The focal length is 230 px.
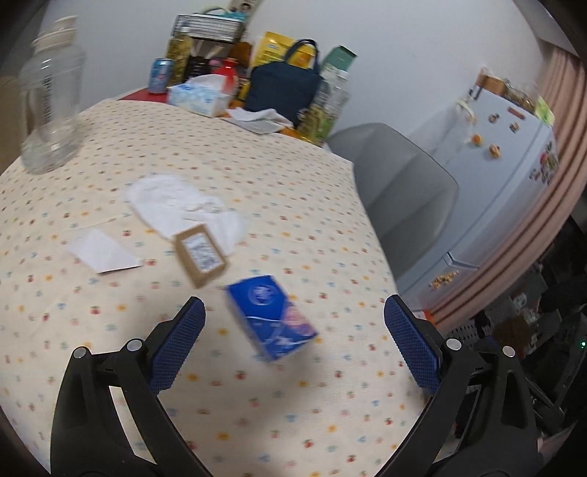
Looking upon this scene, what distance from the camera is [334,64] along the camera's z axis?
27.60 inches

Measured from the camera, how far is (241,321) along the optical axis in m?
0.180

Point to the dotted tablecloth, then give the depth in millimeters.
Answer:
(256,176), 348 millimeters

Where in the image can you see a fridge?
(491, 176)

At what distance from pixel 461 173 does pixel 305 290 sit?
3.640ft

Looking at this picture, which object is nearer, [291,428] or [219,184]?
[291,428]

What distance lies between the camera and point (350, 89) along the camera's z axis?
0.837 m

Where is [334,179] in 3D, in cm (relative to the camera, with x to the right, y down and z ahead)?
(8.9, -12.0, 47.5)

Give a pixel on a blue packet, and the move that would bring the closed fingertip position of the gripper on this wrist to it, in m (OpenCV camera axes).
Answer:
[270,317], offset (-0.018, 0.030, 0.039)

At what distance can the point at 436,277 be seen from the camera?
0.968 metres

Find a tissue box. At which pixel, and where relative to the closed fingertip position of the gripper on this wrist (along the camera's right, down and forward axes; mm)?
(200, 97), offset (-213, -351, 285)

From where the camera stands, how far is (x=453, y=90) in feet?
2.597

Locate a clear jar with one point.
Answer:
[50,99]

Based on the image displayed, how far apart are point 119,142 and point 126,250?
233 millimetres

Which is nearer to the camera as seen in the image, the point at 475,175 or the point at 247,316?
the point at 247,316

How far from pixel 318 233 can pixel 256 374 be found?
8.09 inches

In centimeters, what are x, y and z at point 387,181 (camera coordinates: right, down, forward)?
(29.9, -17.1, 66.2)

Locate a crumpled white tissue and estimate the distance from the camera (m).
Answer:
(175,201), 0.220 m

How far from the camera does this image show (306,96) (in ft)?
1.837

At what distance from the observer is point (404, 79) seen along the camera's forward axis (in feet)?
2.593

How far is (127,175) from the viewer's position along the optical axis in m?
0.233

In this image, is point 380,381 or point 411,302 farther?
point 411,302

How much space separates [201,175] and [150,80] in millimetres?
488
